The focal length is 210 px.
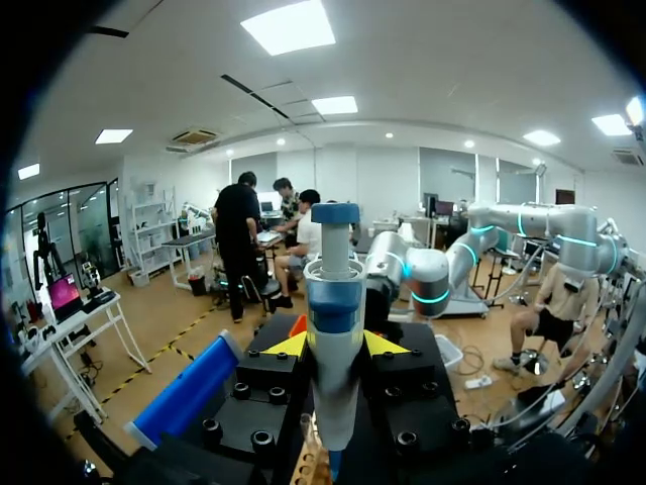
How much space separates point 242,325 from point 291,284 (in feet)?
3.618

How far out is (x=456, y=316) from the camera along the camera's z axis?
205.5 cm

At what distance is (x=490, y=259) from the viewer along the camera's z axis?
3.924m

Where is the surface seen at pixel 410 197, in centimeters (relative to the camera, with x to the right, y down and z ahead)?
(195.2, -138.8, 505.7)

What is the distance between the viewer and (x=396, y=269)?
1.491 ft

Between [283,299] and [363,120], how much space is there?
3.206 meters

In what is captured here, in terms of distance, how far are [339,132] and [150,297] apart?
4.528 metres

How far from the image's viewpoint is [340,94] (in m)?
2.260

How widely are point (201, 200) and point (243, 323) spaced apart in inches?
174.62

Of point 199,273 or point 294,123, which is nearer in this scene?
point 199,273

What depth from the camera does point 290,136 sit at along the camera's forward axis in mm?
3934

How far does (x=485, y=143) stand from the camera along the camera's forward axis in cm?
325.5

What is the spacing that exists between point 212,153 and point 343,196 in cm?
354.0

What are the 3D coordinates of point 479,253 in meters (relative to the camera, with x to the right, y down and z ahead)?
(0.475, 0.002, 0.577)

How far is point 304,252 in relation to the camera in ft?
7.707

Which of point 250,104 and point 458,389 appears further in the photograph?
point 250,104

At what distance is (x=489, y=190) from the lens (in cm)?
460.0

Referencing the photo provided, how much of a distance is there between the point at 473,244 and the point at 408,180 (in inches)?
194.30

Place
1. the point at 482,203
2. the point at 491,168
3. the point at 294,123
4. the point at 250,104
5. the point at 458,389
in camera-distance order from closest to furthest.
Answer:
the point at 482,203 → the point at 458,389 → the point at 250,104 → the point at 294,123 → the point at 491,168

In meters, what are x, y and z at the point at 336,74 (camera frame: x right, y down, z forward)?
(0.038, -1.915, 1.715)

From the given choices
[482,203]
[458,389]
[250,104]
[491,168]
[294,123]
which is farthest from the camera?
[491,168]

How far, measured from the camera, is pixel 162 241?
347.5cm

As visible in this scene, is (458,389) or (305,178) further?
(305,178)
